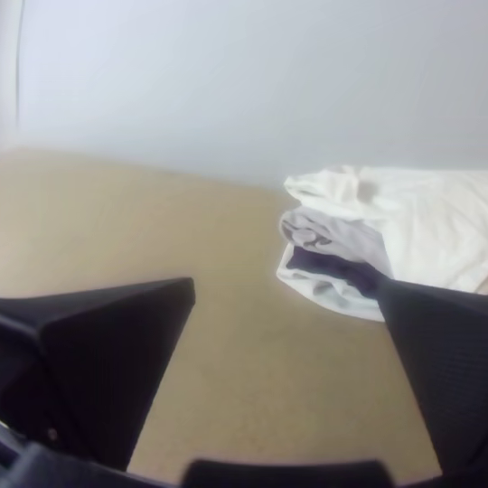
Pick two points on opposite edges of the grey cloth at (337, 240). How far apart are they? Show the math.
True span ≈ 4.1 cm
Endpoints: (333, 255), (344, 220)
Span in pixels = √((344 − 333)² + (255 − 220)²) = 37 px
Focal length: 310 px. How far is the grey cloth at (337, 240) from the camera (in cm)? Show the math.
Depth = focal length × true span / span in pixels = 310 × 4.1 / 37 = 34.4 cm
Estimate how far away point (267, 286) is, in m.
0.346
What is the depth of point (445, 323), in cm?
6.8
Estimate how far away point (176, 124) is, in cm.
76.5
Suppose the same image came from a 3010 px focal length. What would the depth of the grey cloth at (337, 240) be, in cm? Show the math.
Depth = focal length × true span / span in pixels = 3010 × 4.1 / 37 = 333.5 cm
